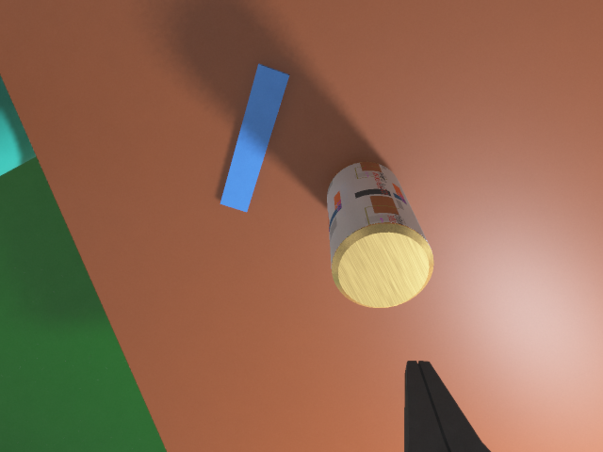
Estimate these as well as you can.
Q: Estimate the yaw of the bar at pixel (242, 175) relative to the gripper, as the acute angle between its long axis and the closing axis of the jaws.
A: 71°
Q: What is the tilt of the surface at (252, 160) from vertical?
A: 90°
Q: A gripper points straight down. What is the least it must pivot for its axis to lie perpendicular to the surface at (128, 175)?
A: 0°
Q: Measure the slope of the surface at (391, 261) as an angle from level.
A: 0°
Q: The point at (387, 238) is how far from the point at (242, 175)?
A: 159 millimeters
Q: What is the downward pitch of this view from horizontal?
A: 62°
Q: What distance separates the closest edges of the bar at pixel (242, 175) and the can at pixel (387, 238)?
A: 62 millimeters
